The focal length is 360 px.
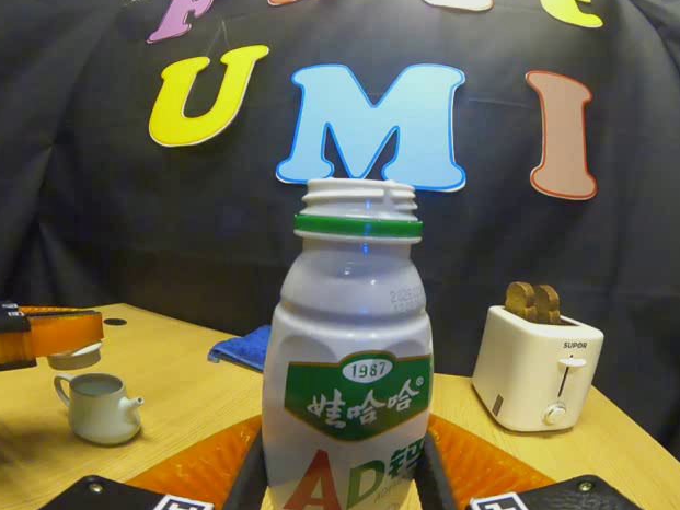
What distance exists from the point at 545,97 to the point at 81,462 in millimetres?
883

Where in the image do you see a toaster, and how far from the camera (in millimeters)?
[537, 379], 329 millimeters

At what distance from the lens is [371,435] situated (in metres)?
0.083

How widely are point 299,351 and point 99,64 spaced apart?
116.7 cm

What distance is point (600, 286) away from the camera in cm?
50.1

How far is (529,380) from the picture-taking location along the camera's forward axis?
0.334 meters

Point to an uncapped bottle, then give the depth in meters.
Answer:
[350, 379], 0.081 meters

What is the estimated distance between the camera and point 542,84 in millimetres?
507

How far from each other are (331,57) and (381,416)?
720mm

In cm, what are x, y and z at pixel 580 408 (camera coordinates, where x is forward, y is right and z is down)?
(32.1, 30.3, 21.5)

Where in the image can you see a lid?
[75,359]

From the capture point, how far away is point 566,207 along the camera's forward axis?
51.3 centimetres

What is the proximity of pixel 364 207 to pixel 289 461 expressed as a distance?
89 mm

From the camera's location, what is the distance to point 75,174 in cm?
73.1

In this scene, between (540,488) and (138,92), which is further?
(138,92)

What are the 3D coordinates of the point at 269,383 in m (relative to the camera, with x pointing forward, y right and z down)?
(0.093, -0.020, 0.042)

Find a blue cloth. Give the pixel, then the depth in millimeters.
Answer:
(244, 346), 537 millimeters

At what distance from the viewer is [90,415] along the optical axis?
0.757 ft

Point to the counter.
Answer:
(184, 390)

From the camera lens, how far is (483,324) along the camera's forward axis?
54.4 centimetres

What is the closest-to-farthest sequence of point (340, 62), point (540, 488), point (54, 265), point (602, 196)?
point (540, 488) < point (602, 196) < point (340, 62) < point (54, 265)

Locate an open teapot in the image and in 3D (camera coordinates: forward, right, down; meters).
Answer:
[102,406], at (0.239, -0.220, 0.156)
